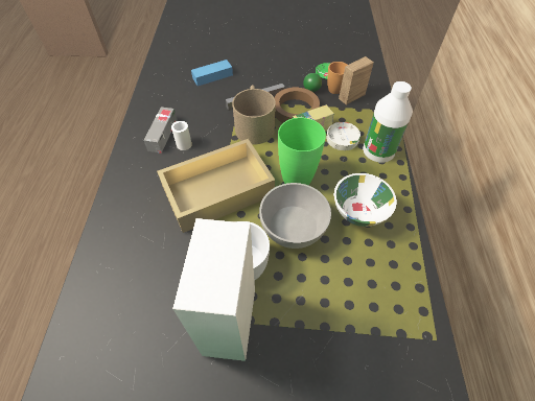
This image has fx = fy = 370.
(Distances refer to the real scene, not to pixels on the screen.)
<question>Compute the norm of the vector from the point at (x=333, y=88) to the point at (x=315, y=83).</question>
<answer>about 4.7 cm</answer>
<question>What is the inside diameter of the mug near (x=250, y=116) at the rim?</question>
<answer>about 8.1 cm</answer>
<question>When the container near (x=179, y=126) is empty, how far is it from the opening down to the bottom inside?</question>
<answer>about 5.0 cm</answer>
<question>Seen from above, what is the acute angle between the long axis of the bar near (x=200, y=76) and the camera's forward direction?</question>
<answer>about 63 degrees</answer>
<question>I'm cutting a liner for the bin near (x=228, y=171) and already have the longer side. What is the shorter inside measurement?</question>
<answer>about 9.7 cm</answer>
